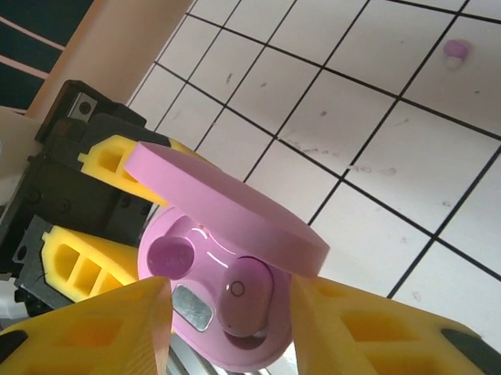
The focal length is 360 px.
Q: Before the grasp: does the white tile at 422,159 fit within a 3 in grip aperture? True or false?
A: false
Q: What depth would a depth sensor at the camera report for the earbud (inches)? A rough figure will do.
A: 4 in
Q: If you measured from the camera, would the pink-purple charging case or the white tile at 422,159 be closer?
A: the pink-purple charging case
